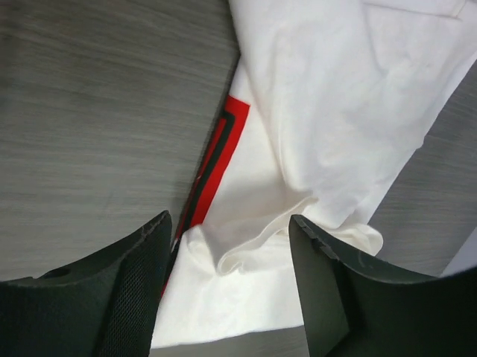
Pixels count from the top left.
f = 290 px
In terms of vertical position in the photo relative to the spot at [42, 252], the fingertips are further up.
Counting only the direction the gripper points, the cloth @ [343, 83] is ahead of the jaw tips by 14 cm.
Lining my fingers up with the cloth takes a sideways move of 10 cm to the right.
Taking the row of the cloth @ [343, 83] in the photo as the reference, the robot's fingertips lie below it.
